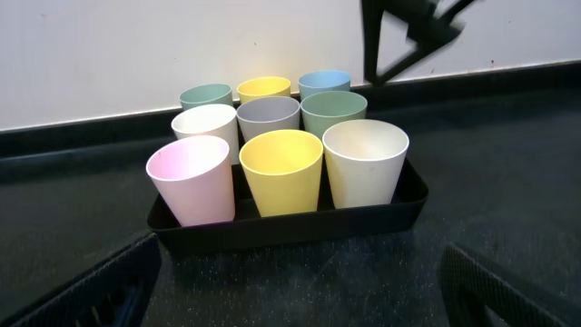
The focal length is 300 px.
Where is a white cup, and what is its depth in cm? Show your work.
Location: (366, 143)
Edge pixels: (363, 120), (372, 205)
Apparent span = sqrt((372 - 363)^2 + (205 - 120)^2) = 85 px
Actual span: about 8.3 cm
Depth = focal length * actual span / apparent span = 300 * 8.3 / 85 = 29.3 cm
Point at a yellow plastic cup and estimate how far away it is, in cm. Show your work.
Location: (281, 154)
Edge pixels: (278, 130), (288, 214)
Apparent span = sqrt((288 - 278)^2 + (214 - 130)^2) = 85 px
Actual span: about 8.3 cm
Depth = focal length * actual span / apparent span = 300 * 8.3 / 85 = 29.3 cm
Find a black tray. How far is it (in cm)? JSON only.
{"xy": [251, 232], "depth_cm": 27.2}
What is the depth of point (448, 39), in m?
0.179
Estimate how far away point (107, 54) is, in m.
0.435
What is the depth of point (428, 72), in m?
0.478
